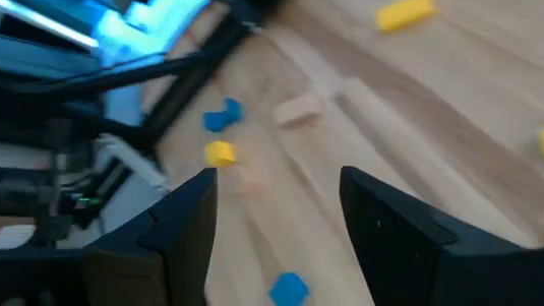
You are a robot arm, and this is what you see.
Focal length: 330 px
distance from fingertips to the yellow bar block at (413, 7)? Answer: 36.4 cm
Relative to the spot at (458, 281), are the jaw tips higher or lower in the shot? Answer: higher
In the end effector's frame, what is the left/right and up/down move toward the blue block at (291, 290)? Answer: 3.5 cm to the right, 25.0 cm down
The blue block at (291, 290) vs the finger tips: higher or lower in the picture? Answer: lower
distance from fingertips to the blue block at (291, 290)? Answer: 31.4 cm
